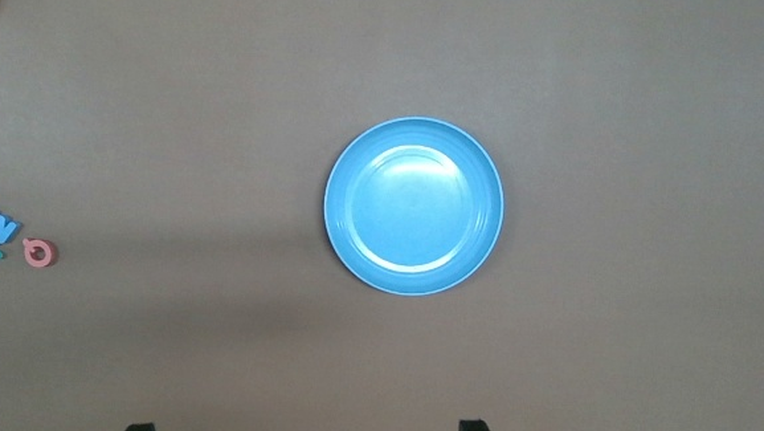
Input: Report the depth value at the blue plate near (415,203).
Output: ~0.586 m.
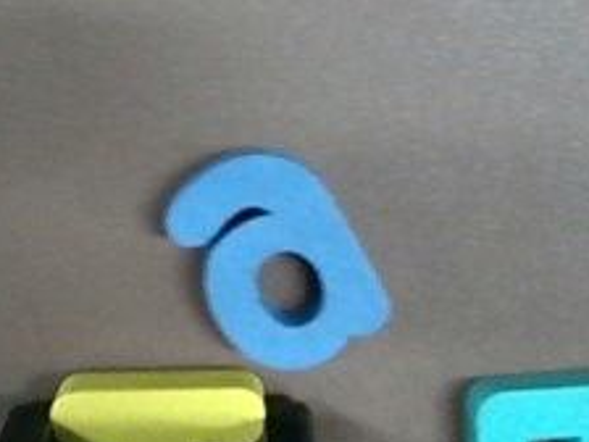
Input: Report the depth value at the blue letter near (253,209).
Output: ~0.157 m.
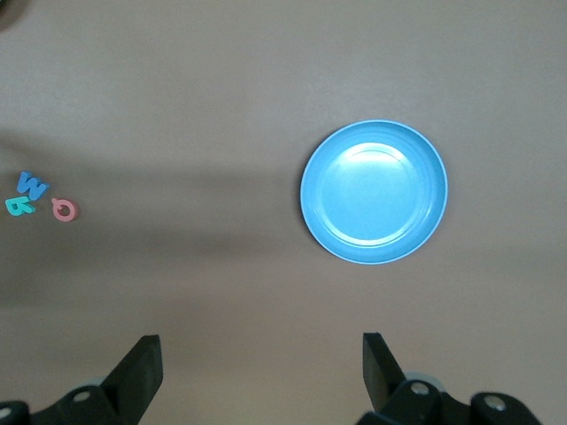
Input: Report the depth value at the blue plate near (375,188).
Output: ~0.481 m.
